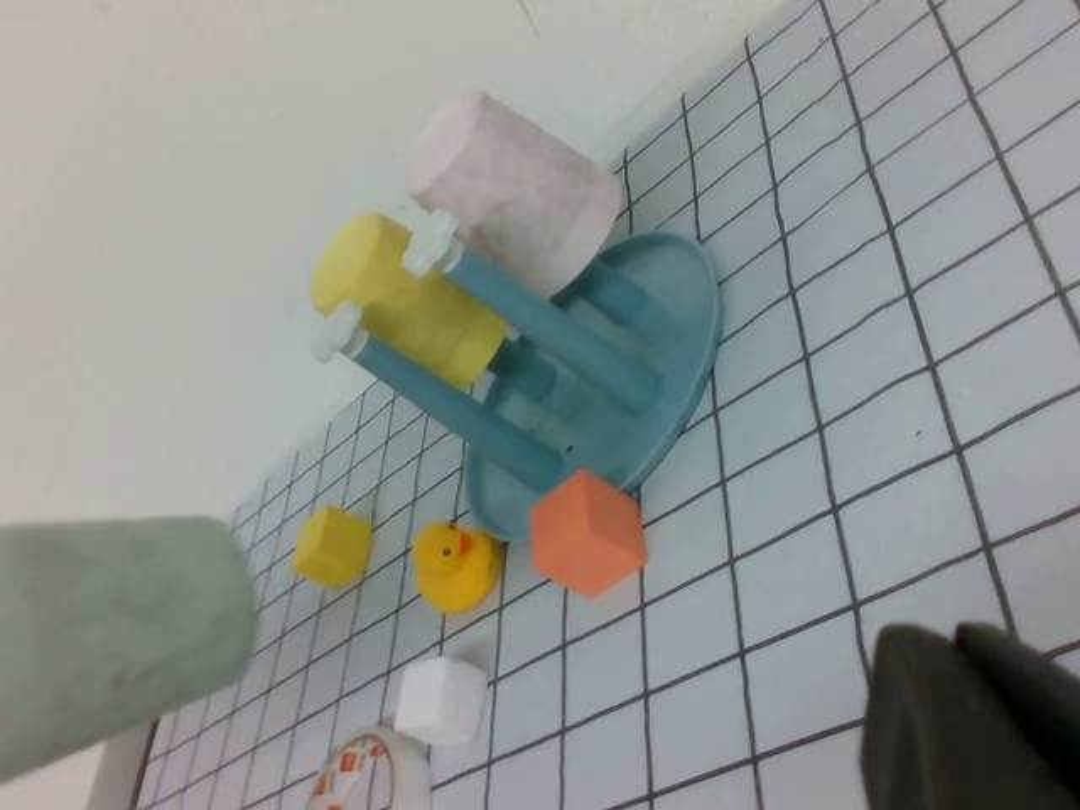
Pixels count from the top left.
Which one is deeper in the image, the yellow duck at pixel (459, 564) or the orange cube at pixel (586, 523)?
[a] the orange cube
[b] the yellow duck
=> [b] the yellow duck
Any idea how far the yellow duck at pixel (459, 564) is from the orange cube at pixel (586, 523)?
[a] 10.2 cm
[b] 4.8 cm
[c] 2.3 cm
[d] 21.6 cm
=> [a] 10.2 cm
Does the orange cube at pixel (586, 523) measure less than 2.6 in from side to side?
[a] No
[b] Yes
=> [b] Yes
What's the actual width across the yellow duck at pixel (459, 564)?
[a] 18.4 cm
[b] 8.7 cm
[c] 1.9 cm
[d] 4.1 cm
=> [d] 4.1 cm
